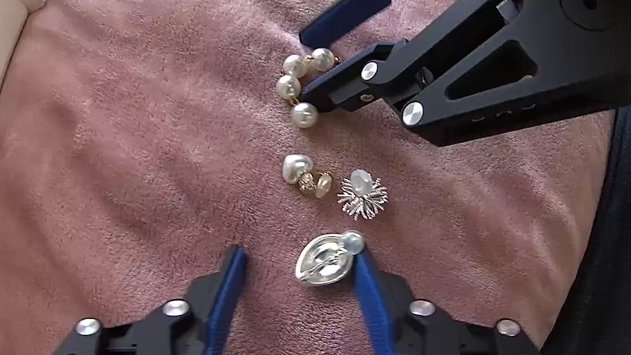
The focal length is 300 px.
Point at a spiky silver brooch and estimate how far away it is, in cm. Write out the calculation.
Position in the image: (363, 198)
Edge pixels: (341, 183), (383, 210)
Size in pixels = √((383 - 341)² + (210 - 183)²) = 50 px
Actual size ≈ 2.1 cm
Distance from the camera = focal length · actual size / size in pixels = 300 · 2.1 / 50 = 12.6 cm
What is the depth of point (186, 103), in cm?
13.6
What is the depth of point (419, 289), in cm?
11.2
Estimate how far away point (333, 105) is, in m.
0.130
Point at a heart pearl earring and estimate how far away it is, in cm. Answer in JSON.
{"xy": [306, 174], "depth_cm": 12.5}
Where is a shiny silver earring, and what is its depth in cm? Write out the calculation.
Position in the image: (323, 266)
Edge pixels: (311, 286), (342, 233)
Size in pixels = √((342 - 311)² + (286 - 233)²) = 61 px
Actual size ≈ 2.4 cm
Distance from the camera = focal length · actual size / size in pixels = 300 · 2.4 / 61 = 11.8 cm
